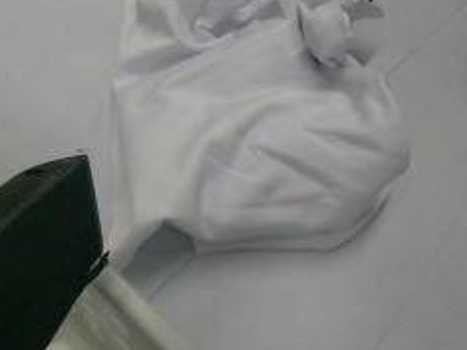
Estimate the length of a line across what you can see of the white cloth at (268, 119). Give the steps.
True size ≈ 13.2 cm
Endpoints: (118, 119), (400, 119)
Size in pixels = 400 − 118 = 282 px
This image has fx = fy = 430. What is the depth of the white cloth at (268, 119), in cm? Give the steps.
Depth = focal length × true size / size in pixels = 430 × 13.2 / 282 = 20.1 cm
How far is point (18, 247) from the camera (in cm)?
6.4
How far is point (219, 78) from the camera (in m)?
0.215
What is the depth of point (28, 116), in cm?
21.8
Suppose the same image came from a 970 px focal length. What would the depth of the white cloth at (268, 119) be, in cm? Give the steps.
Depth = focal length × true size / size in pixels = 970 × 13.2 / 282 = 45.4 cm
